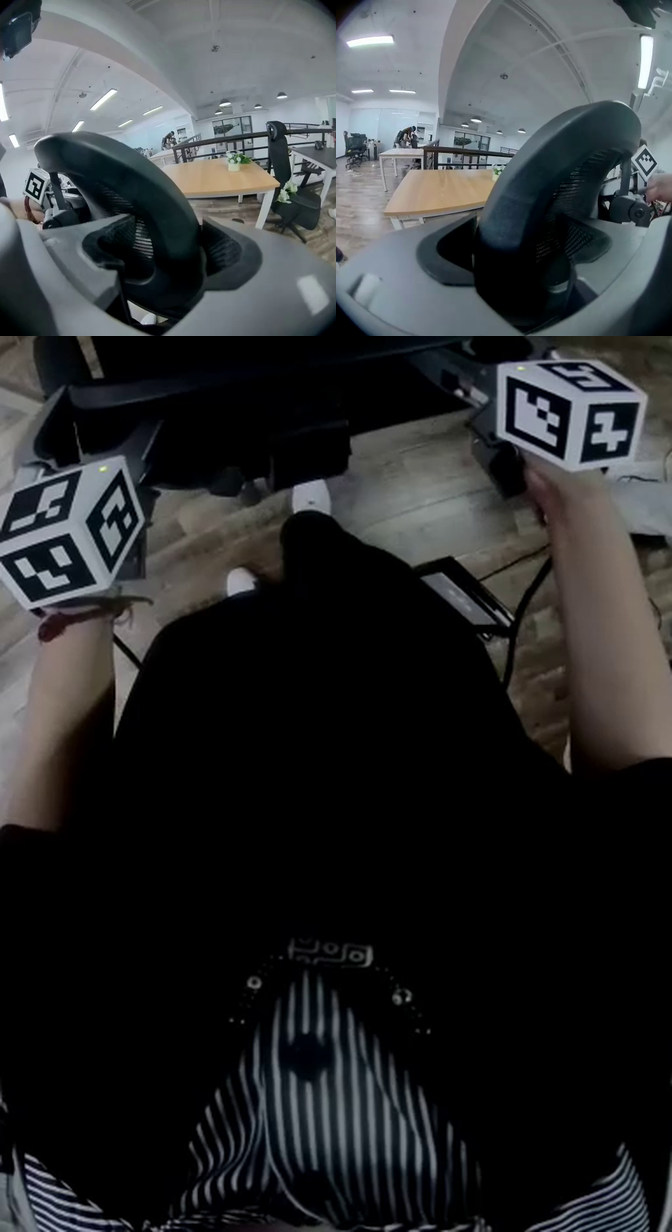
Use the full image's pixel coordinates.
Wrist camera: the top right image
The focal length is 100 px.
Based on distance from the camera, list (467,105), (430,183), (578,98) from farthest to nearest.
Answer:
(467,105)
(578,98)
(430,183)

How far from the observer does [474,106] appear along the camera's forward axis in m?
5.315

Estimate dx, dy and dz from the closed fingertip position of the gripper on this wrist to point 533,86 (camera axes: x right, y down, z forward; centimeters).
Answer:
(94.7, -302.8, 274.6)

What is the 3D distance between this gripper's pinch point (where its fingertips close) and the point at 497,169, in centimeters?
93.5

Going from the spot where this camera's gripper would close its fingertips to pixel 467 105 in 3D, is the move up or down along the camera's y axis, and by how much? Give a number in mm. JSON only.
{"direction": "up", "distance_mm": 3701}

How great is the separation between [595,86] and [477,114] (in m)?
6.283

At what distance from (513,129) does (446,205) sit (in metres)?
6.332

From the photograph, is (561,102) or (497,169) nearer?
(497,169)

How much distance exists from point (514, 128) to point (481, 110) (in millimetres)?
2350

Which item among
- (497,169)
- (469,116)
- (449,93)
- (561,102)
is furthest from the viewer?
(469,116)

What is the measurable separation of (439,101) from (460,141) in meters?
4.761

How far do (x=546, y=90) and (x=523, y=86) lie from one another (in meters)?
0.869

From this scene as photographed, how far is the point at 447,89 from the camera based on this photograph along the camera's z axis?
1629 mm

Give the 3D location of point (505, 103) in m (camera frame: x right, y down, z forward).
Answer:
(-0.022, -3.313, 4.603)

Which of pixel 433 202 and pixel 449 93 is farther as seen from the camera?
pixel 449 93

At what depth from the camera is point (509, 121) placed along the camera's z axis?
6294 millimetres

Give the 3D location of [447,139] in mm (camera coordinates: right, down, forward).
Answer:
(-4023, -1972, 6477)

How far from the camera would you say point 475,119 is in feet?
14.633

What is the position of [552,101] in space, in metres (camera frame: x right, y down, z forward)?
(2.019, -2.927, 3.476)

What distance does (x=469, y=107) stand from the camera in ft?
17.818

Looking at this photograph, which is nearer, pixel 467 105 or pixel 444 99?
pixel 444 99

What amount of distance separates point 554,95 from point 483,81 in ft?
9.046

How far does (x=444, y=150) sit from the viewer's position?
50.79 inches

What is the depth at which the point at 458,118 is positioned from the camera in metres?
6.299

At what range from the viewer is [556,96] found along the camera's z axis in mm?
3073

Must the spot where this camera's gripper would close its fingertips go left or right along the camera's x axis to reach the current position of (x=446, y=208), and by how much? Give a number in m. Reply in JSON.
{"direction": "left", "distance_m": 0.384}

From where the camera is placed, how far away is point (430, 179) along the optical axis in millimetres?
862
